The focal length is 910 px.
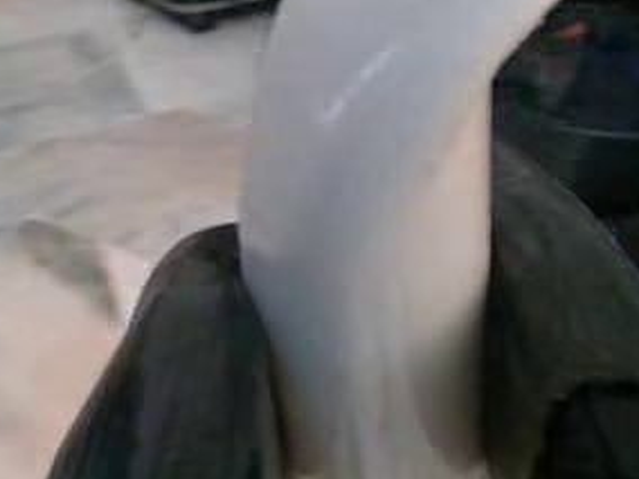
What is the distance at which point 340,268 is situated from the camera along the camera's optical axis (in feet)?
0.22

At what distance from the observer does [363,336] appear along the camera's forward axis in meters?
0.07

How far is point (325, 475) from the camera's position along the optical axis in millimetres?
82

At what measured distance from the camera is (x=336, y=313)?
0.07m

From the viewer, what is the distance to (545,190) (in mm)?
83

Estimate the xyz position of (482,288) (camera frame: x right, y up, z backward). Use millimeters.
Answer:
(13, -4, -73)

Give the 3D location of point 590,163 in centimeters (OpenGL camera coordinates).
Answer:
(27.8, 8.0, -94.5)

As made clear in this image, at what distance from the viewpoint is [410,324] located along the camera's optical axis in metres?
0.07

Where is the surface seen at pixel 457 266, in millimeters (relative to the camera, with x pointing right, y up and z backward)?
(10, -2, -69)

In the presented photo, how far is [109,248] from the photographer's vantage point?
1100 mm

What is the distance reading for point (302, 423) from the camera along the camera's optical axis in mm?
79

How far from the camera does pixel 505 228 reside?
0.08 m

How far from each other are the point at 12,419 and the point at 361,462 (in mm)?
906
